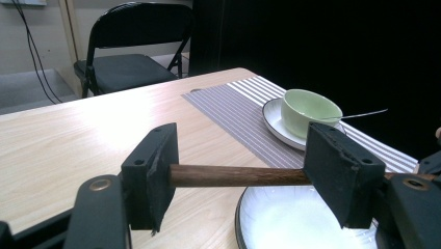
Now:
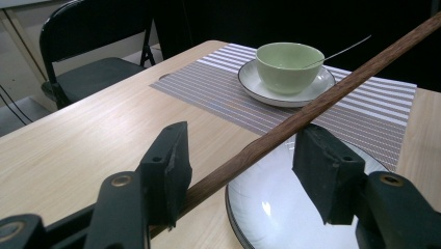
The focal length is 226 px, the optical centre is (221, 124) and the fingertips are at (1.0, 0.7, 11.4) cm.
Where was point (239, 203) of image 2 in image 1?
[245, 222]
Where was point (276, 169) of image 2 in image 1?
[280, 202]
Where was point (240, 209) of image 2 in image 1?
[246, 227]
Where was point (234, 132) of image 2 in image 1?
[249, 158]
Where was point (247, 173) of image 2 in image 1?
[256, 198]
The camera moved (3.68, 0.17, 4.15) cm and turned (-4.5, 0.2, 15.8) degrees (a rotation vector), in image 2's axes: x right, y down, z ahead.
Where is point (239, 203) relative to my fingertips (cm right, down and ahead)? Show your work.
In image 1: (245, 222)
Lens distortion: small
Without the rotation = (245, 222) rotated by (4.5, -0.2, -15.8) degrees = (266, 192)
Parallax in x = 266 - 239 = 27 px
Pixels from centre = 266 - 221 = 45 px
Depth = (focal length · move right - pixels from centre · move ahead) / parallax = (226 · 3.68 - 45 · 4.15) / 27 = (831.68 - 186.75) / 27 = 644.93 / 27 = 23.9 cm
Right of the camera ≈ 2.0 cm
Down from the camera ≈ 8.5 cm
From the fingertips = (right, down, depth) - fingertips = (2.0, 8.5, 23.9) - (1.0, 0.7, 11.4) = (1.0, 7.8, 12.5) cm
Would the fingertips close on that exact spot? no
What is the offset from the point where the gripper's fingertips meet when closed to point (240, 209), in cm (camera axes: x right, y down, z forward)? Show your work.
In image 1: (246, 227)
Lens distortion: small
Without the rotation = (246, 227) rotated by (4.5, -0.2, -15.8) degrees = (268, 196)
Parallax in x = 268 - 240 = 28 px
Pixels from centre = 268 - 221 = 47 px
Depth = (focal length · move right - pixels from centre · move ahead) / parallax = (226 · 3.68 - 47 · 4.15) / 28 = (831.68 - 195.05) / 28 = 636.63 / 28 = 22.7 cm
Right of the camera = (x - centre x) · depth / focal length = (240 - 221) · 22.7 / 226 = 1.9 cm
Down from the camera = (y - centre y) · depth / focal length = (209 - 124) · 22.7 / 226 = 8.5 cm
From the fingertips = (right, down, depth) - fingertips = (1.9, 8.5, 22.7) - (1.0, 0.7, 11.4) = (0.9, 7.8, 11.3) cm
Would the fingertips close on that exact spot? no
